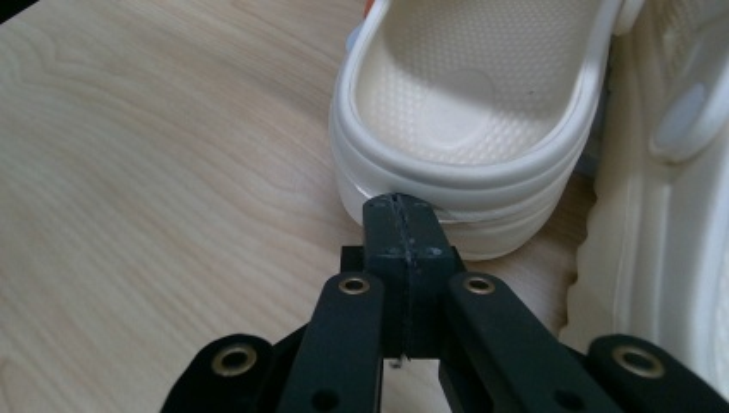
Is the cream clog @ (468, 95) nearer the camera than the point at (325, 55) is?
=> Yep.
Is the camera closer to the point at (471, 314) than to the point at (599, 135)?
=> Yep.
is the point at (73, 370) more distant from the lens than the point at (222, 159)
=> Nope.
